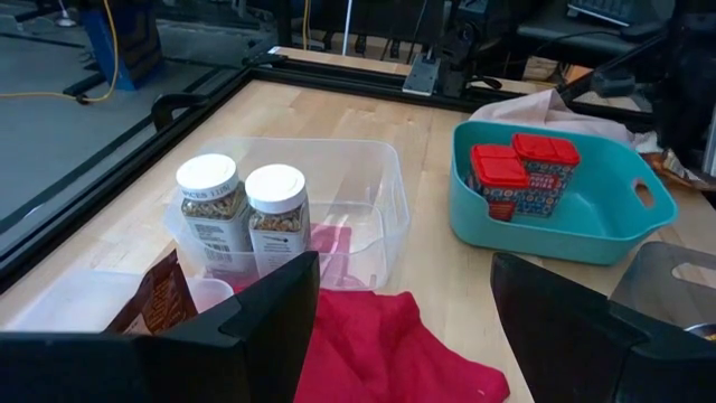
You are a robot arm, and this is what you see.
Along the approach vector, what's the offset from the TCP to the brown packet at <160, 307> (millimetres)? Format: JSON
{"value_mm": 78}
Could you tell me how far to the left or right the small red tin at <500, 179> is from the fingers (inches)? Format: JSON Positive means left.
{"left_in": -4.7}
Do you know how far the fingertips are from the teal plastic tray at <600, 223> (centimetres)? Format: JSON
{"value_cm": 41.4}
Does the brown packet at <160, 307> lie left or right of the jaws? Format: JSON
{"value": "left"}
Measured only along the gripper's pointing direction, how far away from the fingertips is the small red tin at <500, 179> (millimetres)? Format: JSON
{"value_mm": 233}
